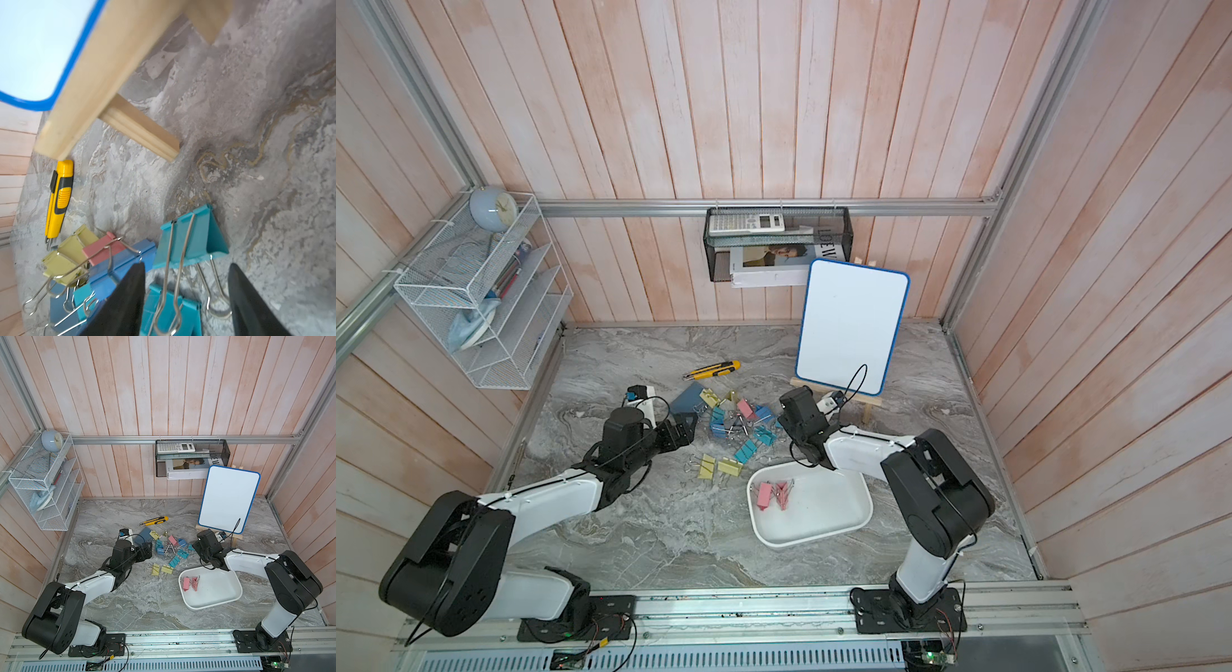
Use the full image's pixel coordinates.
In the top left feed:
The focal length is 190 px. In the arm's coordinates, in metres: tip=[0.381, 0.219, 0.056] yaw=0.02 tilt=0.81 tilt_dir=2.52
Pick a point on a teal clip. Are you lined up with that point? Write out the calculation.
Teal clip: at (193, 235)
Going straight down, the gripper lands at: (222, 248)
Offset right in the picture ≈ -0.019 m
Offset up in the picture ≈ 0.004 m
Picture right, in the arm's axes = (cos(yaw), sin(yaw)) = (cos(0.02), sin(0.02)) = (1.000, 0.020)
Picture up, in the arm's axes = (-sin(yaw), cos(yaw)) = (-0.020, 1.000)
Move = offset right × picture right + offset up × picture up = -0.019 × (1.000, 0.020) + 0.004 × (-0.020, 1.000) = (-0.019, 0.004) m
Target = tip + move = (0.381, 0.219) + (-0.019, 0.004) = (0.362, 0.223) m
Length of the move = √((-0.019)² + 0.004²) = 0.019 m
Lined up (within 0.02 m)? 0.019 < 0.02, so yes
